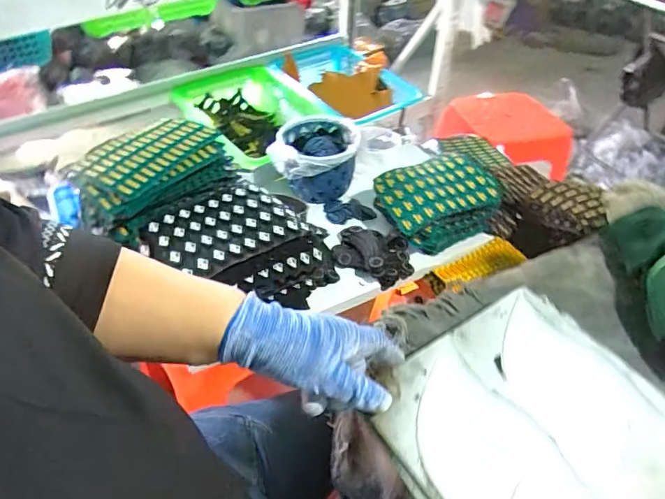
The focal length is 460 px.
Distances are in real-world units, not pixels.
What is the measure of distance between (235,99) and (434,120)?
58.2 centimetres

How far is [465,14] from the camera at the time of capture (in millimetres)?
1085

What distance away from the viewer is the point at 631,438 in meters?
0.367

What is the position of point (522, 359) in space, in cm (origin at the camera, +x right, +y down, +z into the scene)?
(17.1, 9.9, 41.5)

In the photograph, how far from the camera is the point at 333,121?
1.002m

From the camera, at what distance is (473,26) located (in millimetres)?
1098

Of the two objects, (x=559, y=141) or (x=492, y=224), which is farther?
(x=559, y=141)

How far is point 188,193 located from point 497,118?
1043mm

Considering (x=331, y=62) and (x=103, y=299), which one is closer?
(x=103, y=299)

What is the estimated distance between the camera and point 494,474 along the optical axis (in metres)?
0.342

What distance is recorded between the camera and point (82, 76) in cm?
247.7

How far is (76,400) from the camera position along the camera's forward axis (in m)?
0.197

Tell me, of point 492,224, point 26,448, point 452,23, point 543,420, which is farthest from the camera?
point 452,23

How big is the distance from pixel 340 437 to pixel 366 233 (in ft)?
1.464

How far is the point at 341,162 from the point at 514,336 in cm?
56.3

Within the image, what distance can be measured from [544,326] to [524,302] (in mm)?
30

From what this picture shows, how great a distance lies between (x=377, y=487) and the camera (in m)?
0.507

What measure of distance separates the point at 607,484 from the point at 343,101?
4.116 ft

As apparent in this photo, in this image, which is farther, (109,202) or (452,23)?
(452,23)

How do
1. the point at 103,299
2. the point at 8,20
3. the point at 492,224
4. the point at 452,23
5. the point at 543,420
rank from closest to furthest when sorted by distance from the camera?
the point at 103,299 → the point at 543,420 → the point at 8,20 → the point at 492,224 → the point at 452,23

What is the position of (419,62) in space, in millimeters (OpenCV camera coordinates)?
(470, -1010, 2481)

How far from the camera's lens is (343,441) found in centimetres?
52.2

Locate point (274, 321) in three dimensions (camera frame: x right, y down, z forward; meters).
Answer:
(-0.043, 0.053, 0.342)
